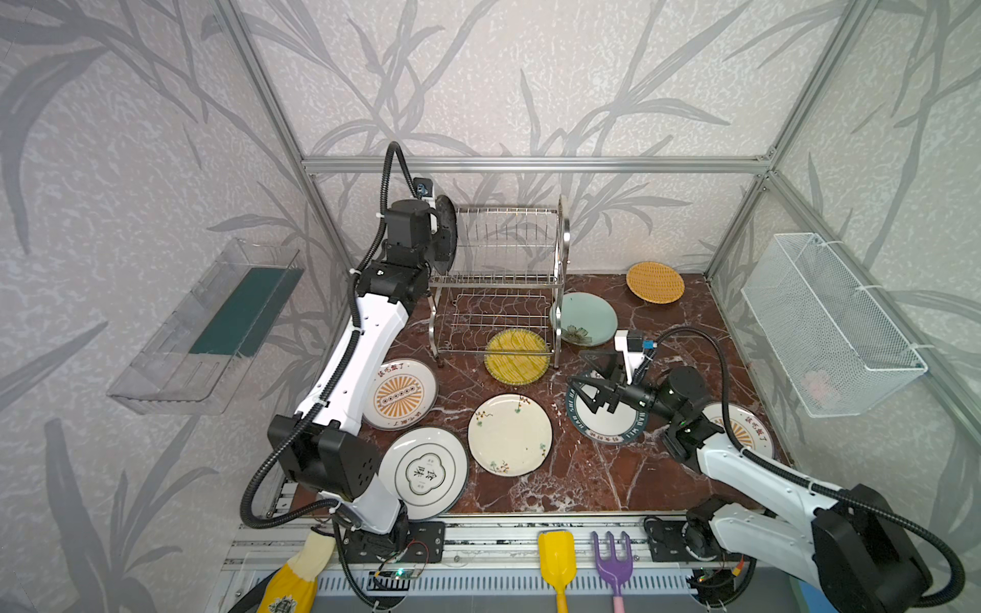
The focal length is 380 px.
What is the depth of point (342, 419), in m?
0.436
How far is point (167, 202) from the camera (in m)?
0.621
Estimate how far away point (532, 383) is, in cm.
98.6
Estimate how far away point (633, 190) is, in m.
1.068
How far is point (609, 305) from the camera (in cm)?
113.7
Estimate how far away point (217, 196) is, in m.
0.727
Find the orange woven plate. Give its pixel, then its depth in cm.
(656, 284), 121.3 cm
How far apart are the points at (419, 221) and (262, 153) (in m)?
0.570
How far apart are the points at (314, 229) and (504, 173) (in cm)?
56.3
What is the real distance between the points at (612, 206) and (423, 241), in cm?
69.7
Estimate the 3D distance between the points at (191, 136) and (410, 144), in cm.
43.4
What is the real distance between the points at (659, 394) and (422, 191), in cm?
52.8
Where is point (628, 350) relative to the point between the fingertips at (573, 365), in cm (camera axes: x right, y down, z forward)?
8.6, -3.8, -7.2
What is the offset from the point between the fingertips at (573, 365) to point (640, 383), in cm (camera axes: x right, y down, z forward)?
11.4, 2.5, -5.1
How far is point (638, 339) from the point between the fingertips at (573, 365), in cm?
14.2
